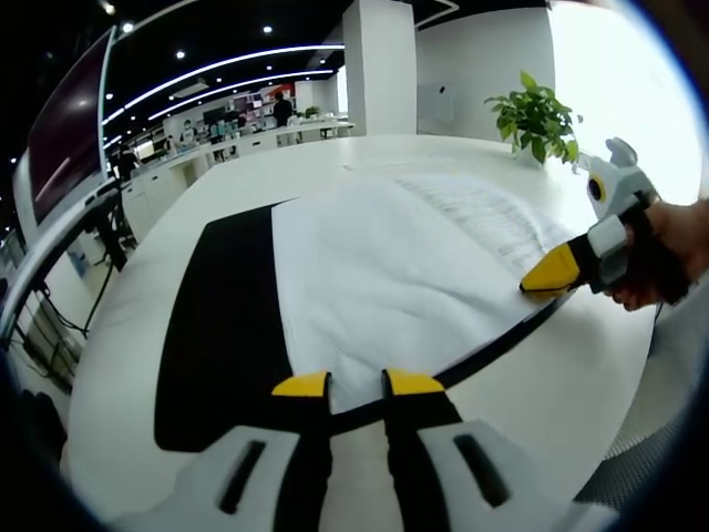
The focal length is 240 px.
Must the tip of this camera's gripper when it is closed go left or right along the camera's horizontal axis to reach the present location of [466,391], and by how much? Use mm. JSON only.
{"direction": "right", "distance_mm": 60}

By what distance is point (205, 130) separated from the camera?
385.9cm

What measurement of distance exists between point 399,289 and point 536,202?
0.37m

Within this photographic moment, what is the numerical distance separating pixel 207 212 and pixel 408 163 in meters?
0.44

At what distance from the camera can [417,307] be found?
0.15m

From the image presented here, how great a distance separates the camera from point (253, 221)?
0.963 feet

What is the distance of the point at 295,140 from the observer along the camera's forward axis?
4083 mm

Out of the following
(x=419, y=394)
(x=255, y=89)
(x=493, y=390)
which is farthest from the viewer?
(x=255, y=89)

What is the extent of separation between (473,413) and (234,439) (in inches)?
4.57

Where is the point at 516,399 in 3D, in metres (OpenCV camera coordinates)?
(0.095, 0.080, 0.097)

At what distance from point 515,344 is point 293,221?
0.872 ft

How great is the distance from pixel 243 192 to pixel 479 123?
2979mm

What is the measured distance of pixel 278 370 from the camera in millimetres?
127

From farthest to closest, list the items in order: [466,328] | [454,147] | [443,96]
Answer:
[443,96]
[454,147]
[466,328]

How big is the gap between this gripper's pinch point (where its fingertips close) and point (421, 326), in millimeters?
51

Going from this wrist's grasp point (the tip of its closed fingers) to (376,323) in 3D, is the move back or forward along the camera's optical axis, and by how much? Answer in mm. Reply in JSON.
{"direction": "forward", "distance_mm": 34}

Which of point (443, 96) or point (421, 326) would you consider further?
point (443, 96)

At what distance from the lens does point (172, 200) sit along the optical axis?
5.767ft

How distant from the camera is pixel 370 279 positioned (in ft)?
0.60

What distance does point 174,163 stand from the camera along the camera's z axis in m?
1.68

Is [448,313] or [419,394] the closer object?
[419,394]

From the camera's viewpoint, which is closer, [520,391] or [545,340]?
[520,391]

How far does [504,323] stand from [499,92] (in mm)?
3013

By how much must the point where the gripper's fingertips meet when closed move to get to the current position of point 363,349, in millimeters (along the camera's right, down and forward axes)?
(1, -8, 19)

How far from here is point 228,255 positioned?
0.23 m

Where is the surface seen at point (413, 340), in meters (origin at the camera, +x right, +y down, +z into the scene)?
(0.035, 0.046, 0.135)

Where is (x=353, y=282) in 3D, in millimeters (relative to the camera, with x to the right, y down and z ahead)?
(-2, 13, 182)
